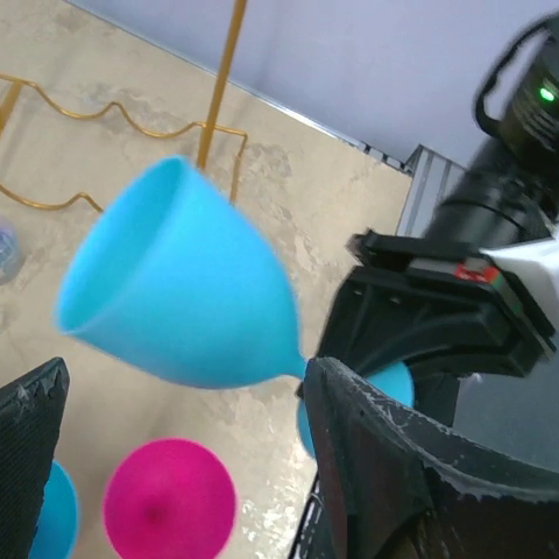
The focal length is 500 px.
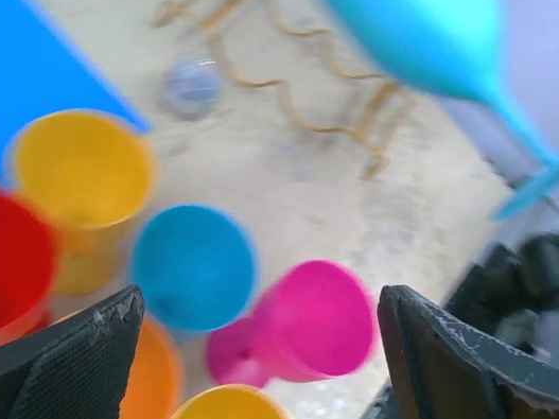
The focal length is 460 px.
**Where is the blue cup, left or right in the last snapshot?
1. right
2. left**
2

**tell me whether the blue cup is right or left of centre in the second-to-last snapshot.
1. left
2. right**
1

